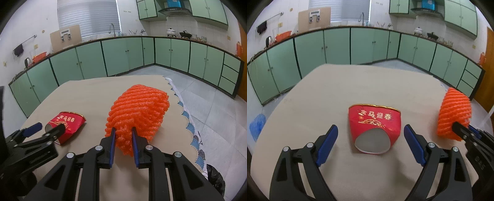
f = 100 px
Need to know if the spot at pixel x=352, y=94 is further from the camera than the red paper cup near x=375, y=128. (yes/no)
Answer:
yes
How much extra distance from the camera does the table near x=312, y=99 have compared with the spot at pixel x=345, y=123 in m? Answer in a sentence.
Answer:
The camera's distance to the table near x=312, y=99 is greater than its distance to the spot at pixel x=345, y=123 by 0.044 metres.
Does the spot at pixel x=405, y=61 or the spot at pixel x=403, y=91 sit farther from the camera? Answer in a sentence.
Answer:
Of the pair the spot at pixel x=405, y=61 and the spot at pixel x=403, y=91, the one farther out is the spot at pixel x=405, y=61.
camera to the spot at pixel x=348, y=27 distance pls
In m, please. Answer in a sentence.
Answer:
From the lens, the spot at pixel x=348, y=27 is about 1.094 metres away.
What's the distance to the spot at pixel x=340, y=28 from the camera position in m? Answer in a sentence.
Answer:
The distance from the camera to the spot at pixel x=340, y=28 is 1.036 metres.
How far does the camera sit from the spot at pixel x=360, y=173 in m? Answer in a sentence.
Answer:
From the viewpoint of this photo, the spot at pixel x=360, y=173 is 0.103 metres away.
